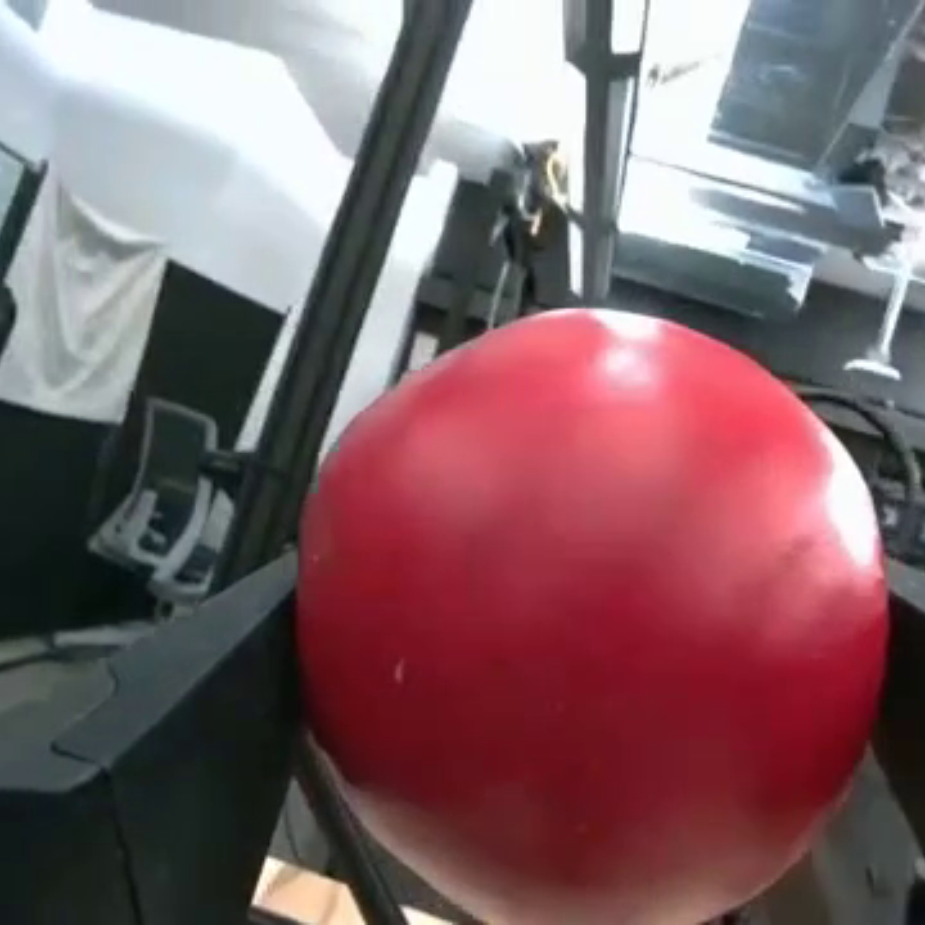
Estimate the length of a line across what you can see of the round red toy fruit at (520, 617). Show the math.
True size ≈ 5.8 cm
Endpoints: (299, 617), (885, 617)
Size in the image = 885 - 299 = 586 px
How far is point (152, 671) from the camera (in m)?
0.073
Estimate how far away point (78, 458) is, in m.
3.280
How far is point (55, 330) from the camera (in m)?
3.005
